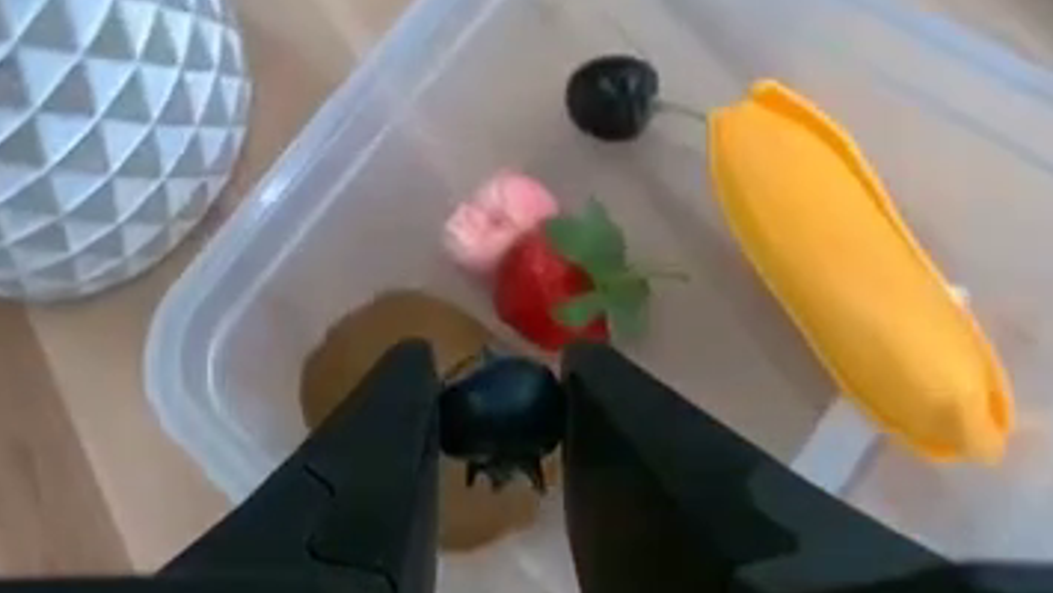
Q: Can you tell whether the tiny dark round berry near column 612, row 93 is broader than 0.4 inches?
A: yes
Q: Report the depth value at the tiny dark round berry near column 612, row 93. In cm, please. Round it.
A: Roughly 26 centimeters.
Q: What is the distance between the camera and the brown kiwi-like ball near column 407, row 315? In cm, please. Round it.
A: Around 23 centimeters.
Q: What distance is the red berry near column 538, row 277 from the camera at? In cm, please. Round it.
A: The red berry near column 538, row 277 sits about 24 centimeters away.
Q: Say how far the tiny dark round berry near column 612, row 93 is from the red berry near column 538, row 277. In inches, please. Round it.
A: Close to 2 inches.
